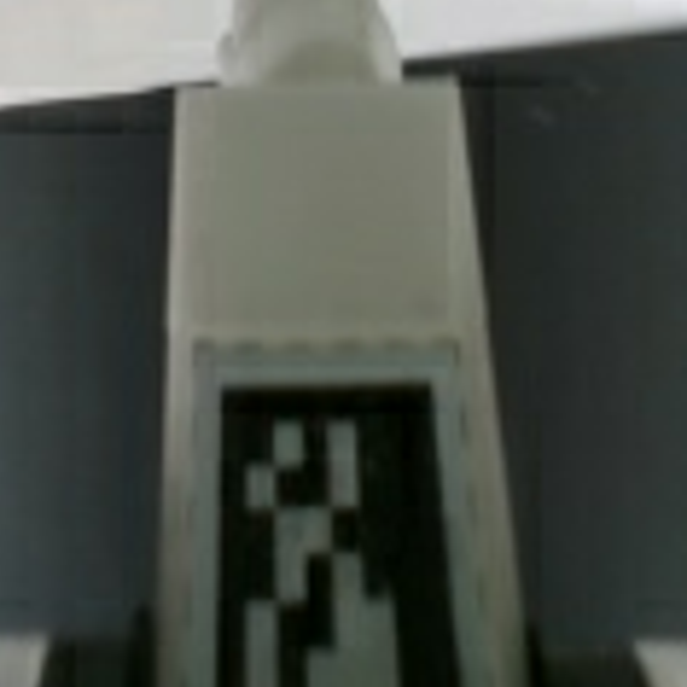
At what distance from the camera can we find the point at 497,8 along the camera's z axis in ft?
0.71

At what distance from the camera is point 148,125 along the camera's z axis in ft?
0.83

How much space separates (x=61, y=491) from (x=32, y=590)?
25 mm

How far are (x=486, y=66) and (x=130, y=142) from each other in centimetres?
10.0

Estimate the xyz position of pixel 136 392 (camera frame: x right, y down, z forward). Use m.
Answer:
(-0.065, 0.009, 0.287)

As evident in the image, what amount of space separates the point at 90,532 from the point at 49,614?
0.079ft

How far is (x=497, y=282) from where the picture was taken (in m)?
0.28

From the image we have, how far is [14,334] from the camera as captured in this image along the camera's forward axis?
0.908 ft

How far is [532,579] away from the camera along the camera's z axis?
32.6 centimetres

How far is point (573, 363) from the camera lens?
0.29 metres

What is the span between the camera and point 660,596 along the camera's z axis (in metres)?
0.33

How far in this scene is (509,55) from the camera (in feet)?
0.83

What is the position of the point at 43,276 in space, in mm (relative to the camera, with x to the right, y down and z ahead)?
(-90, -11, 270)

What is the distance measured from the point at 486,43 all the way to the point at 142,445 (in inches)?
5.36

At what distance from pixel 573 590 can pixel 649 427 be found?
45 millimetres

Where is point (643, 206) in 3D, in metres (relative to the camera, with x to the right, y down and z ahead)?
(0.086, -0.023, 0.273)

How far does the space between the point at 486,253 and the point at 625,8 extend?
7.0 centimetres

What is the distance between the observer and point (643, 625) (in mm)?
335
